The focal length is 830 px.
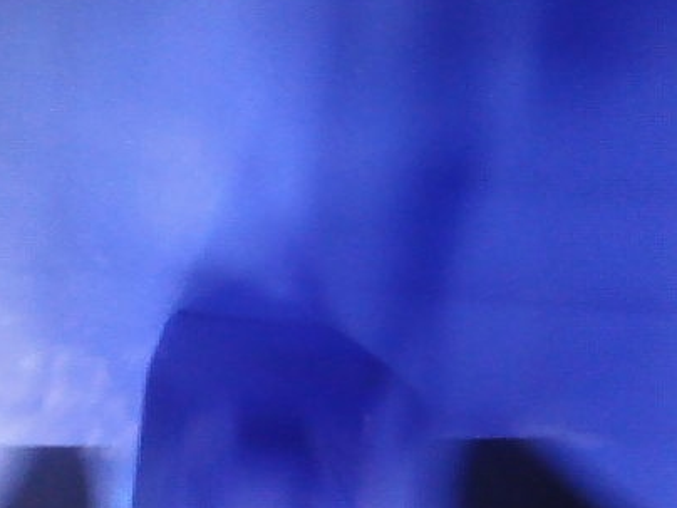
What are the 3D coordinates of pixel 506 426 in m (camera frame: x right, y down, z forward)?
(0.034, 0.035, 0.169)

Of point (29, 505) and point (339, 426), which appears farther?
point (339, 426)

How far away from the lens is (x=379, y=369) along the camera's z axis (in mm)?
163

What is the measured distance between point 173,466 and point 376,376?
0.146 ft

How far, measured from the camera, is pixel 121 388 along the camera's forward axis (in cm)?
15.7

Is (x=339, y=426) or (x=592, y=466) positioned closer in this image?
(x=339, y=426)

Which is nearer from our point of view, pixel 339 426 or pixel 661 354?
pixel 339 426

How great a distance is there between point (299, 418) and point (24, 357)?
0.191ft

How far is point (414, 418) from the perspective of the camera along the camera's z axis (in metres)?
0.16

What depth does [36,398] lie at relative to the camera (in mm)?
156

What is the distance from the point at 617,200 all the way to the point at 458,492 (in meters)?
0.09

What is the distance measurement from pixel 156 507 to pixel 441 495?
5.7 centimetres

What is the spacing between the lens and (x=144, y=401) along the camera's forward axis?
155mm

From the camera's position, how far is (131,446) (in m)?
0.15

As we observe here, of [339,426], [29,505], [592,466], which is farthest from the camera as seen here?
[592,466]

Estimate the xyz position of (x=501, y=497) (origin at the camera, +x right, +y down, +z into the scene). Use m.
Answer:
(0.020, 0.029, 0.102)

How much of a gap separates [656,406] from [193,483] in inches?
4.23

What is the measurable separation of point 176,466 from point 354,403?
36mm

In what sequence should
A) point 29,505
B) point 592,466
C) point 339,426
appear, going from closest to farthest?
1. point 29,505
2. point 339,426
3. point 592,466

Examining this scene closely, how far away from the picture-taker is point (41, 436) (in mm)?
154

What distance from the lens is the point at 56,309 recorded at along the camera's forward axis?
6.36 inches

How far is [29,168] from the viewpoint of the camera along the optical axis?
176 millimetres

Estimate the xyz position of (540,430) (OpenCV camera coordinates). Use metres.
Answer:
(0.040, 0.035, 0.170)
